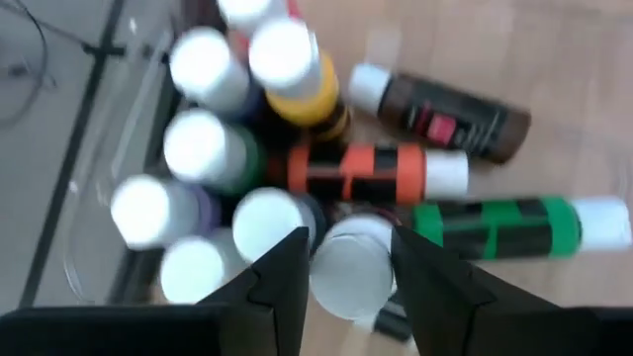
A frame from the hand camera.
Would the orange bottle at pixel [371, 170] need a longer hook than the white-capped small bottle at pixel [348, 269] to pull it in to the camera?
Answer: Yes.
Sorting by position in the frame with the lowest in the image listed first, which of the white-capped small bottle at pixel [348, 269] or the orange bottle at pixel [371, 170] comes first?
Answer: The white-capped small bottle.
